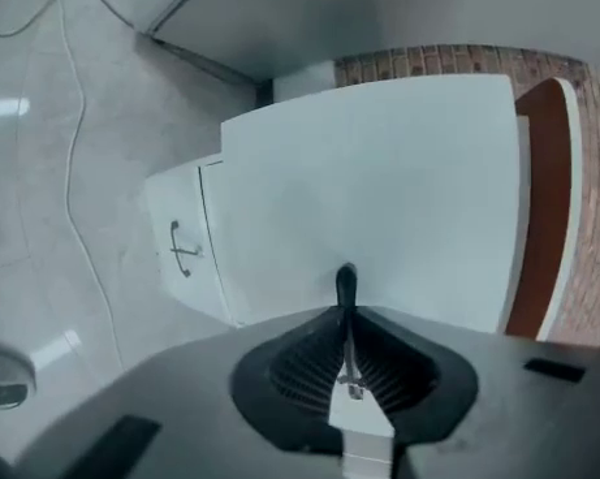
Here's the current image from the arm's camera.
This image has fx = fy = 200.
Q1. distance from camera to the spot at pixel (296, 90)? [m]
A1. 0.676 metres.

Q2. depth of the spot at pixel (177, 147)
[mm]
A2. 528 millimetres.

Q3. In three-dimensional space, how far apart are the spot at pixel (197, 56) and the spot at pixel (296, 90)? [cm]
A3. 39.8 centimetres.

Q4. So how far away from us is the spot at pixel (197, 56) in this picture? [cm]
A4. 46.3 centimetres.

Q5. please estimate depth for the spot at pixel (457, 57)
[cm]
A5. 36.4 centimetres.

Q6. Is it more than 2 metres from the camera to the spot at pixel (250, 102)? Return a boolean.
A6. False

